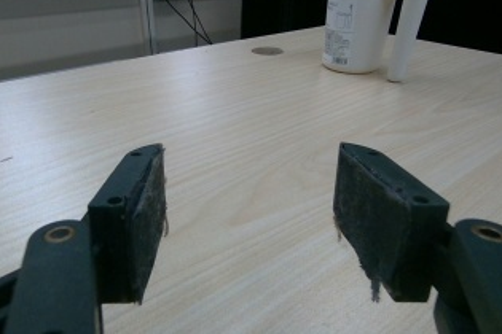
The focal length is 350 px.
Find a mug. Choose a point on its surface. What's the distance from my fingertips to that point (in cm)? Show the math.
Where the fingertips would meet: at (252, 166), depth ≈ 11.4 cm
Mug: at (357, 26), depth ≈ 38.2 cm
Forward = object depth - fingertip depth = 38.2 - 11.4 = 26.8 cm
Right of the fingertips ≈ 13.9 cm
Down from the fingertips ≈ -13.8 cm
Distance = sqrt(forward^2 + right^2 + down^2) = sqrt(26.8^2 + 13.9^2 + (-13.8)^2) = 33.2 cm
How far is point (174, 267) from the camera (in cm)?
16.3
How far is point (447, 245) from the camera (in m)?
0.068
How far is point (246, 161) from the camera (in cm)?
24.6
